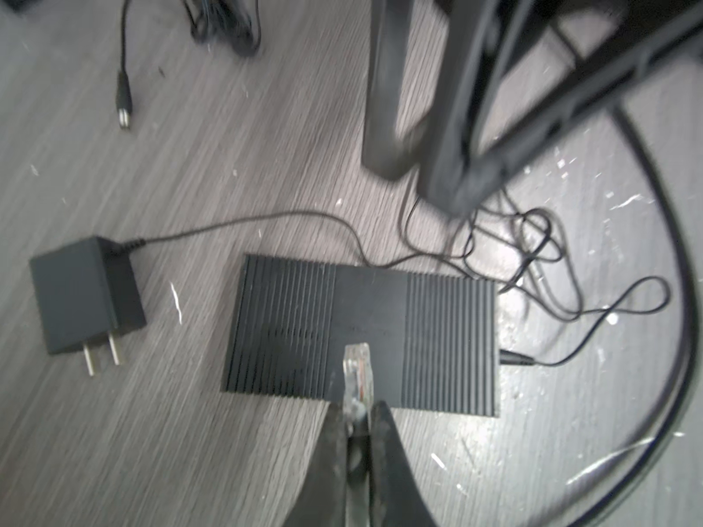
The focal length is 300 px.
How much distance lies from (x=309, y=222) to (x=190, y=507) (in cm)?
16.0

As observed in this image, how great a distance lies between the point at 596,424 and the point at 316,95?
10.52 inches

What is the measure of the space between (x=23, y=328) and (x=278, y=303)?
0.153 meters

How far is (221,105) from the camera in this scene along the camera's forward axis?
20.3 cm

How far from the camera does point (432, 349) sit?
0.156 meters

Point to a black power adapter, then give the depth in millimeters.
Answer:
(85, 294), 153 millimeters

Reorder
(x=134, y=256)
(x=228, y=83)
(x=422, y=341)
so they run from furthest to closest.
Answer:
(x=228, y=83) → (x=134, y=256) → (x=422, y=341)

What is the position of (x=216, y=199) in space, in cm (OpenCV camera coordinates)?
(-8.7, -3.9, 19.1)

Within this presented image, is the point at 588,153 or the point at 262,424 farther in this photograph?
the point at 588,153

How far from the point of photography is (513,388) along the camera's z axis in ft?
0.589

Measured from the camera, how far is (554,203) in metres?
0.201

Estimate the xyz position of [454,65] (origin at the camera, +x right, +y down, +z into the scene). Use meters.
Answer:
(0.020, -0.035, 0.054)

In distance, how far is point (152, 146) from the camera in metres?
0.195

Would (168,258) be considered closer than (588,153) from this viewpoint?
Yes

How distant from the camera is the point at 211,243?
0.186 metres

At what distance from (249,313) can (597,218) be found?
0.234m

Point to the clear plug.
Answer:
(358, 372)

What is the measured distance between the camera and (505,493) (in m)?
0.170

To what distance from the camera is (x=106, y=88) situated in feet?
0.660
